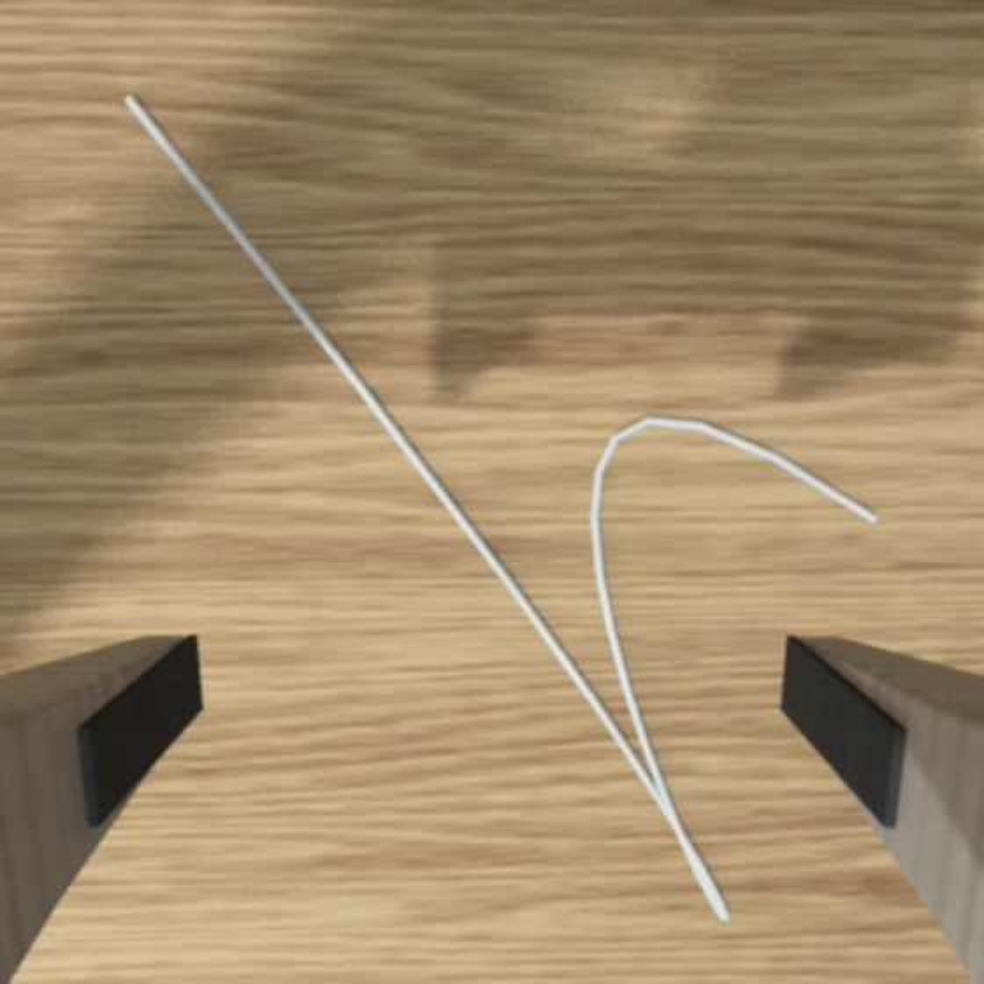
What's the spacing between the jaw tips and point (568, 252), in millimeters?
147 mm
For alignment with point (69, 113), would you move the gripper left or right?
left
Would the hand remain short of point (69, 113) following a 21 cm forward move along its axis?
no
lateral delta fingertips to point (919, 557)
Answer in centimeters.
right by 15.3 cm
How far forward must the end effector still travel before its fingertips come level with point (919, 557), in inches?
4.6 in
